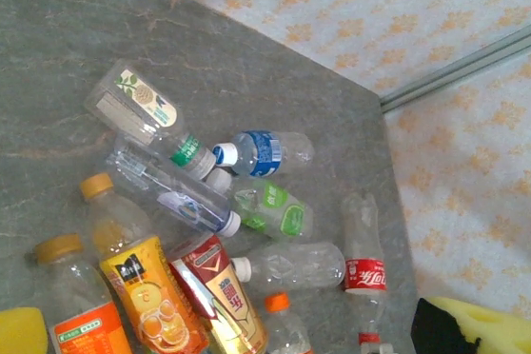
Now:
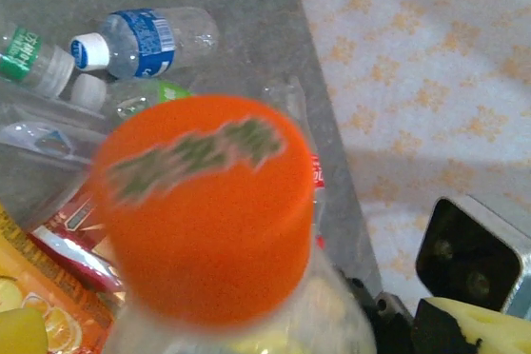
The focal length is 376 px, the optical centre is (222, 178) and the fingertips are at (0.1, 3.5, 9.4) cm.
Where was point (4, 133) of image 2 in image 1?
[163, 197]
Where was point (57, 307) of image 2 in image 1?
[178, 314]
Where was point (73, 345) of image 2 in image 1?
[182, 344]
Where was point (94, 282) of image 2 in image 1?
[199, 307]
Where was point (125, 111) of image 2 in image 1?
[240, 197]
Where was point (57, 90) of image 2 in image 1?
[201, 176]
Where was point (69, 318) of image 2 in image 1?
[184, 324]
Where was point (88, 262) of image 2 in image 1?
[200, 292]
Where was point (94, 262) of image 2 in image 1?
[204, 293]
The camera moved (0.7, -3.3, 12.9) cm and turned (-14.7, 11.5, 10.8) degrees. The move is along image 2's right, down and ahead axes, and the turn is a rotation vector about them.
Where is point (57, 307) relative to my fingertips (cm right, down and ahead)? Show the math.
In image 1: (178, 314)
Lens distortion: small
Without the rotation = (178, 314) rotated by (14.7, -11.5, -10.8) degrees = (121, 228)
Disparity in y = 228 - 307 = -79 px
Pixels from centre = 228 - 178 = 50 px
Depth = (focal length × move down - pixels from centre × move ahead) / disparity = (376 × (-3.3) - 50 × 12.9) / (-79) = (-1240.8 - 645) / (-79) = -1885.8 / (-79) = 23.9 cm
Right of the camera ≈ -10.6 cm
Down from the camera ≈ 8.3 cm
From the fingertips = (right, down, depth) - fingertips = (-10.6, 8.3, 23.9) - (0.1, 3.5, 9.4) = (-10.7, 4.8, 14.5) cm
Is that point where the fingertips would close? no
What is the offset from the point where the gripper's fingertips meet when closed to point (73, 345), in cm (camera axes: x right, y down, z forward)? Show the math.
In image 1: (182, 344)
Lens distortion: small
Without the rotation = (182, 344) rotated by (14.7, -11.5, -10.8) degrees = (132, 253)
Disparity in y = 253 - 345 = -92 px
Pixels from centre = 253 - 178 = 75 px
Depth = (focal length × move down - pixels from centre × move ahead) / disparity = (376 × (-3.3) - 75 × 12.9) / (-92) = (-1240.8 - 967.5) / (-92) = -2208.3 / (-92) = 24.0 cm
Right of the camera ≈ -9.6 cm
Down from the camera ≈ 10.8 cm
From the fingertips = (right, down, depth) - fingertips = (-9.6, 10.8, 24.0) - (0.1, 3.5, 9.4) = (-9.7, 7.3, 14.6) cm
Is that point where the fingertips would close? no
